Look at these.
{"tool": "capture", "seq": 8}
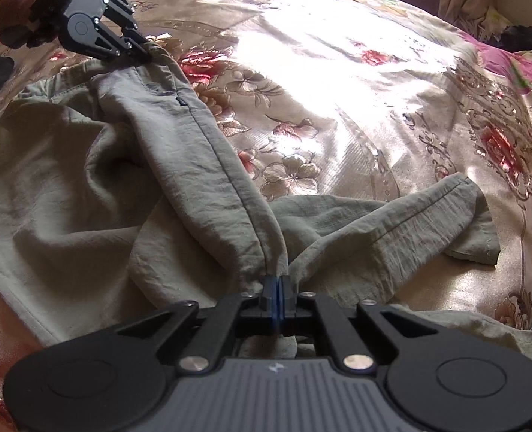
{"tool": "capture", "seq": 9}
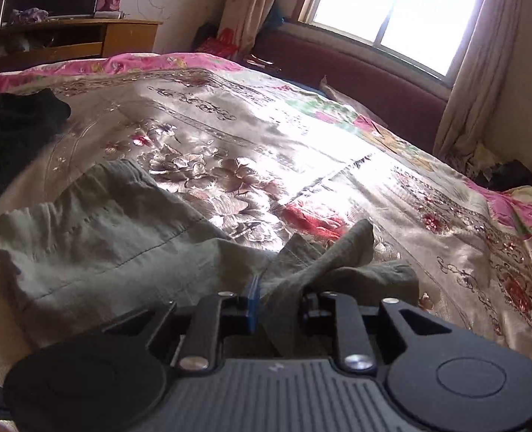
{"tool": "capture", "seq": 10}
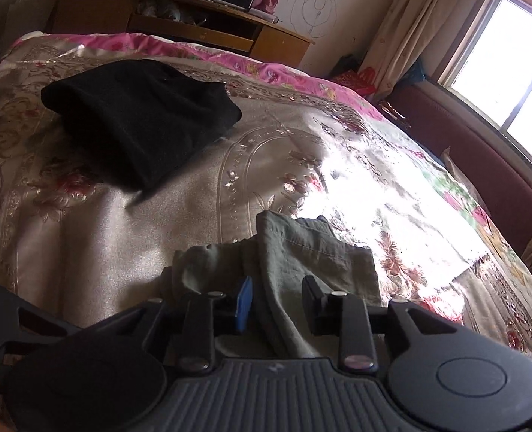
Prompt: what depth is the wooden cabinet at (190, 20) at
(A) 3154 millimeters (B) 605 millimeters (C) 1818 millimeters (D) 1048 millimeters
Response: (D)

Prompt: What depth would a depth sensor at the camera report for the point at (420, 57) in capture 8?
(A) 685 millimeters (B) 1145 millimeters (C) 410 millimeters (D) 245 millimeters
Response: (C)

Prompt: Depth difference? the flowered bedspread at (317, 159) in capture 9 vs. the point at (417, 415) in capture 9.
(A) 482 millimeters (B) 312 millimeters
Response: (A)

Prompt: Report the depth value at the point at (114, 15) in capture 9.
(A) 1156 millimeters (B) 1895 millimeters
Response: (A)

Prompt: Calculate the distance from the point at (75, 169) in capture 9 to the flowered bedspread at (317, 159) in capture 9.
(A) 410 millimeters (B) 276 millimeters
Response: (A)

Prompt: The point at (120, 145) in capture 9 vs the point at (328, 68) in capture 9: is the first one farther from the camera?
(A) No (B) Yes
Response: (A)

